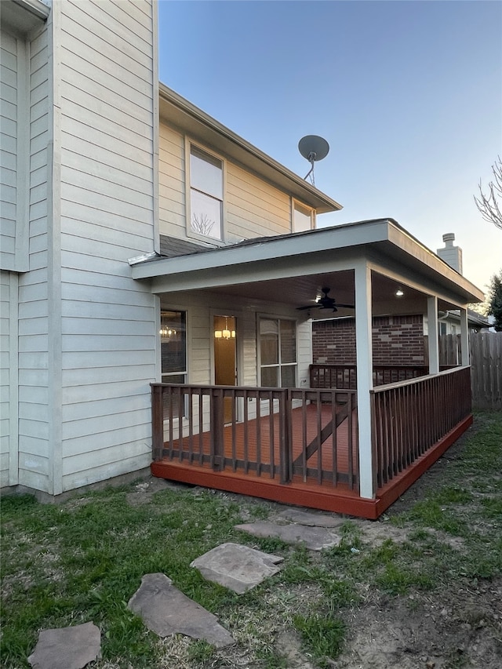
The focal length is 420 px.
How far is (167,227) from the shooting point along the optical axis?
6.29 meters

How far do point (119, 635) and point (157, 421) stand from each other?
3.21 metres

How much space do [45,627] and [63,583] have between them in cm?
47

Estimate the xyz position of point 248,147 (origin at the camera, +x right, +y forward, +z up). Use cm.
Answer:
(-5, 732, 325)

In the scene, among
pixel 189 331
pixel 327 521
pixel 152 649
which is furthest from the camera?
pixel 189 331

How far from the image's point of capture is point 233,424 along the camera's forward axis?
4.70 m

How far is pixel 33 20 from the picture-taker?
449 cm

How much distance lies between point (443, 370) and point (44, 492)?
6.80 meters

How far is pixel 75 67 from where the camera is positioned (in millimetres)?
4734

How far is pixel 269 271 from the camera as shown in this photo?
15.0 feet

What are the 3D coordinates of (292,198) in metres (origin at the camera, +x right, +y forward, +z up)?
(0.95, 9.59, 3.08)

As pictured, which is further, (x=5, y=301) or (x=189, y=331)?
(x=189, y=331)

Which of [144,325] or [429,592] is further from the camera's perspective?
[144,325]

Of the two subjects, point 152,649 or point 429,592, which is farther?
point 429,592

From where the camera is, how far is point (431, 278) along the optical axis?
5969mm

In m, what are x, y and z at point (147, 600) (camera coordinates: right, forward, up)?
(-0.65, 2.62, -1.65)

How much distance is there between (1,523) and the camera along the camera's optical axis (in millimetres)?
3898

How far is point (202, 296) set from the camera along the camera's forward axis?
6.62 metres

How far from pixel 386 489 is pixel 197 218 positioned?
4.99 m

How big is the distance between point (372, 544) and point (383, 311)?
5.56 meters

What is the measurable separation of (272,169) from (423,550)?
6.97 metres

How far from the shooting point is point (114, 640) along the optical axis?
2.25 meters

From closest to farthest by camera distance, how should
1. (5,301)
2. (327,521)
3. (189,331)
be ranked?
(327,521) < (5,301) < (189,331)
